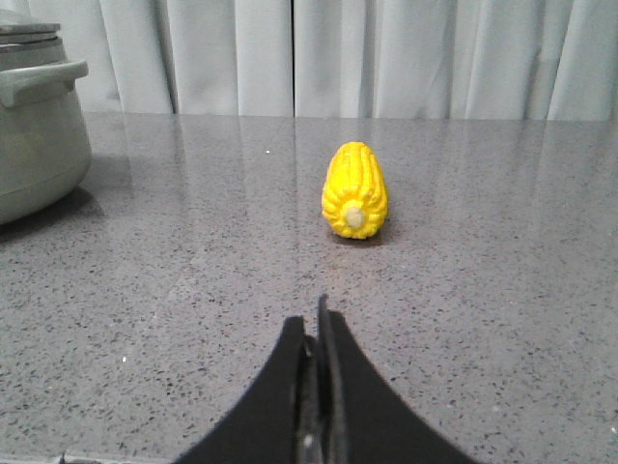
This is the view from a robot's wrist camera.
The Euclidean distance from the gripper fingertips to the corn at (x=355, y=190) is 0.229 m.
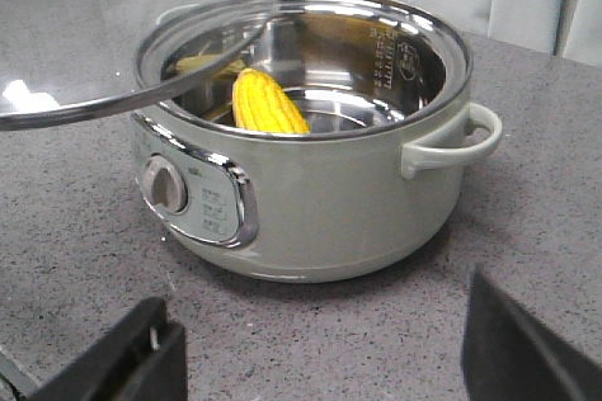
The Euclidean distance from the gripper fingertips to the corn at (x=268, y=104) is 0.359 m.
